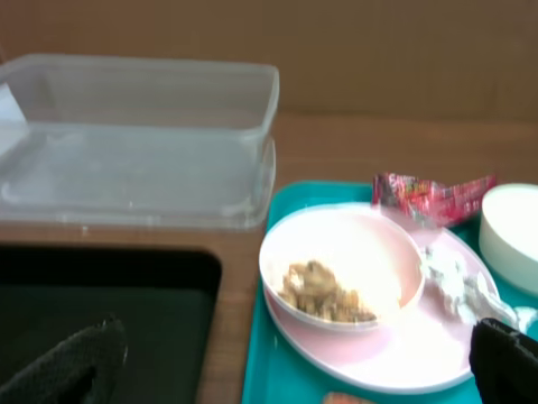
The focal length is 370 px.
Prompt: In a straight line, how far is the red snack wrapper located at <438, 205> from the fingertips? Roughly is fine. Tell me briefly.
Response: roughly 303 mm

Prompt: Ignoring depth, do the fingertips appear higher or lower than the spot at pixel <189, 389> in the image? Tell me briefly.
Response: The fingertips are higher in the image.

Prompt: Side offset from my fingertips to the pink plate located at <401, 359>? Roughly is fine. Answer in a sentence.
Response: I'd say 71 mm to the right.

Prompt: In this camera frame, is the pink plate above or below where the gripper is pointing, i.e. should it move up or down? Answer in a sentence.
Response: Nudge it down.

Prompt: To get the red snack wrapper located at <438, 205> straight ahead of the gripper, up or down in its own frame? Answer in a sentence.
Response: It's down.

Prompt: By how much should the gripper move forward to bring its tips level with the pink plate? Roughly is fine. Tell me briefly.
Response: Approx. 105 mm.

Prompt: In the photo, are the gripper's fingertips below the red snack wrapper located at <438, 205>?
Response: Yes.

